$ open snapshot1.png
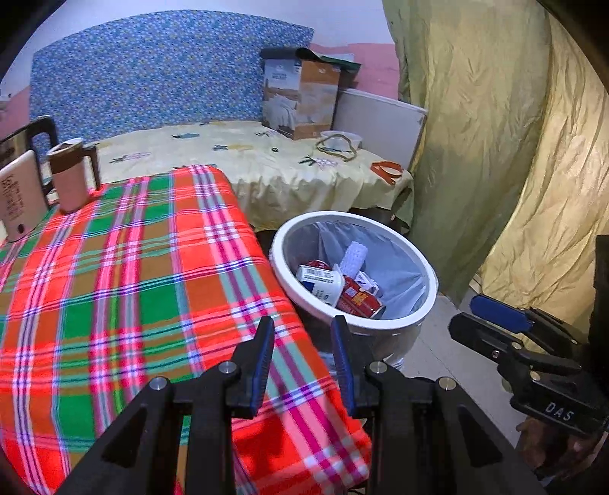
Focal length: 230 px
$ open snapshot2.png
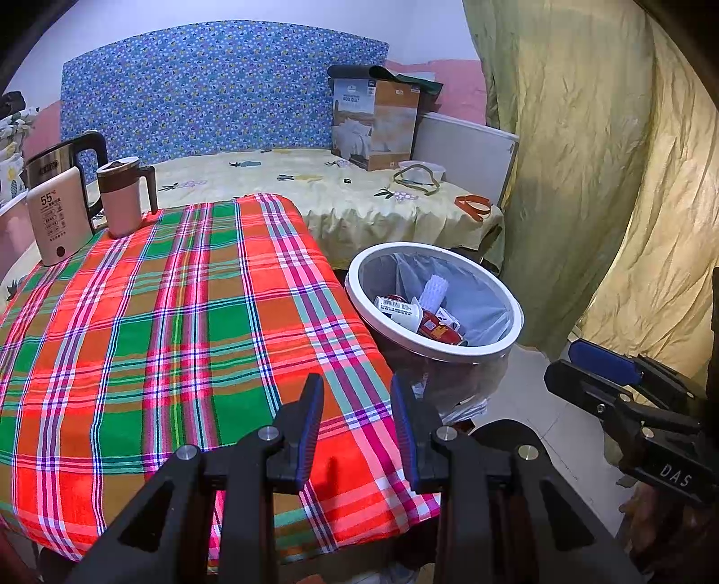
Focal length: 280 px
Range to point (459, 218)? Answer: 90.3 centimeters
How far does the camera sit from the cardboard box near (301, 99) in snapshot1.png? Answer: 106.2 centimeters
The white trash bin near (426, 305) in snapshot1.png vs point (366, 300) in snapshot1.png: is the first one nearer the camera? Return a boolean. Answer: True
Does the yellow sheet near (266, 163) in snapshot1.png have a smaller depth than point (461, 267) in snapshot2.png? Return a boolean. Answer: False
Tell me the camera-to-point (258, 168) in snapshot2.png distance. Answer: 105.8 centimeters
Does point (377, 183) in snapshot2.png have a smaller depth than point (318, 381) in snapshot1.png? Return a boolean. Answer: False
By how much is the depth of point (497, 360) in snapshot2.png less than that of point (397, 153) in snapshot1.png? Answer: 75.3 centimeters
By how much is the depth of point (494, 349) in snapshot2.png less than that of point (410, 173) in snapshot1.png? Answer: 77.5 centimeters
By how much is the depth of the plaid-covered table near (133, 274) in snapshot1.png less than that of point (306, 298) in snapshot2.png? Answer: 7.5 centimeters
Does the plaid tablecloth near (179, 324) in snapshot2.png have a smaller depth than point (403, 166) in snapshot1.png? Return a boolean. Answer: True
